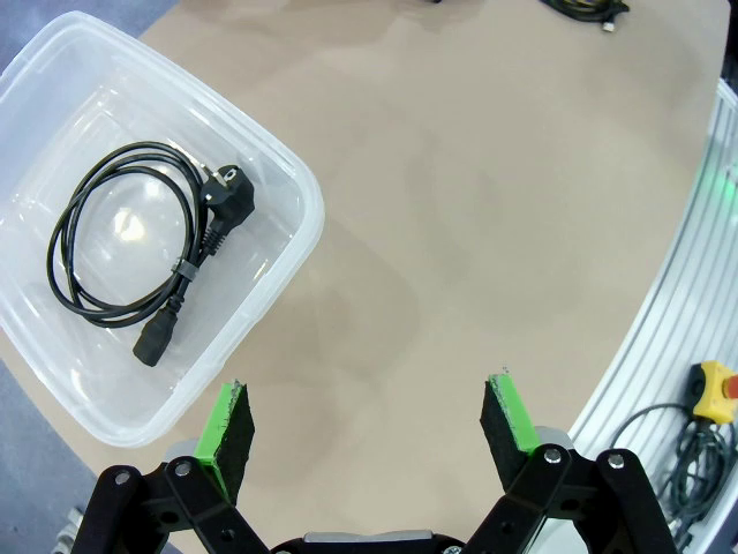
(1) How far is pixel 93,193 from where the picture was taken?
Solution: 0.329 metres
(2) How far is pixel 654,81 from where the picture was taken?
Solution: 0.390 metres
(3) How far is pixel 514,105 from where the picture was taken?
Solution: 0.370 metres
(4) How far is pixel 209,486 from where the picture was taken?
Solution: 0.084 metres
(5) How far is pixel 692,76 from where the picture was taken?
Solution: 0.399 metres
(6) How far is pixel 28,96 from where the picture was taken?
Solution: 0.265 metres
